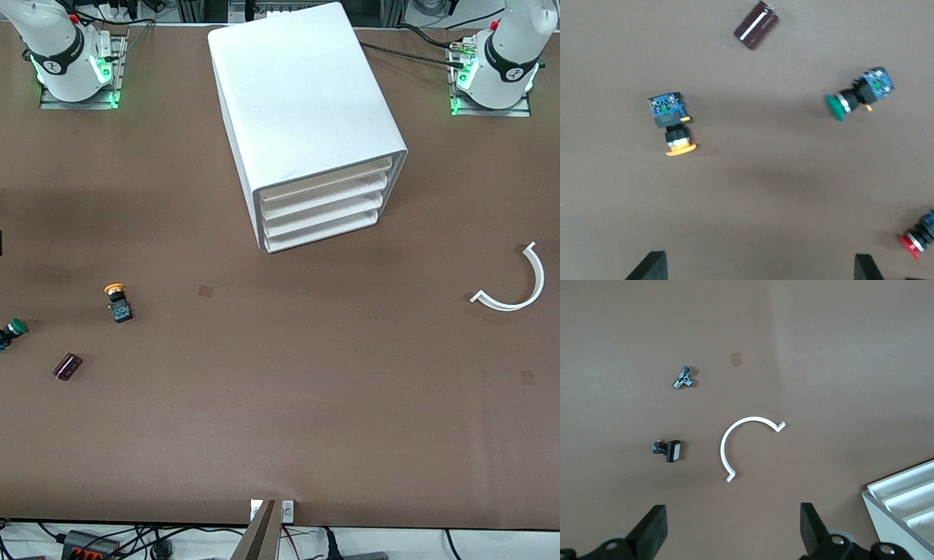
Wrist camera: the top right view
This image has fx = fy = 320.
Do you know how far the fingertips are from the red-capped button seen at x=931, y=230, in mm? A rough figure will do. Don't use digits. Three hundred forty-eight millimetres
